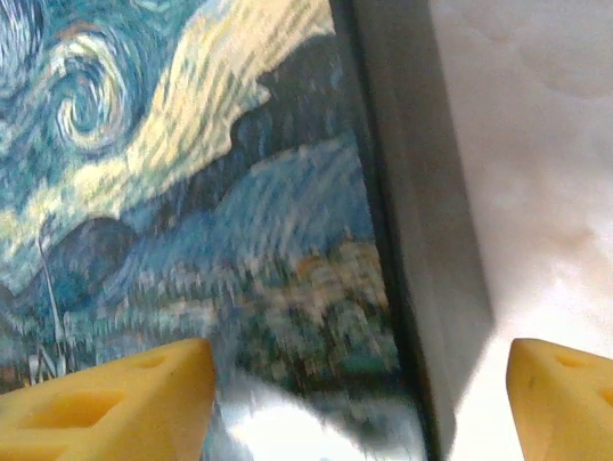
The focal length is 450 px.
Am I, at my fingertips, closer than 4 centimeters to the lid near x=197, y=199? No.
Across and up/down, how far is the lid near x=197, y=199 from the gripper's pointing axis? Left 3.6 centimeters; up 2.7 centimeters.
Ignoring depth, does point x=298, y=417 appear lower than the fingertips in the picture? Yes.
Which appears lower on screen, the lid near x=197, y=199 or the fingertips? The fingertips.
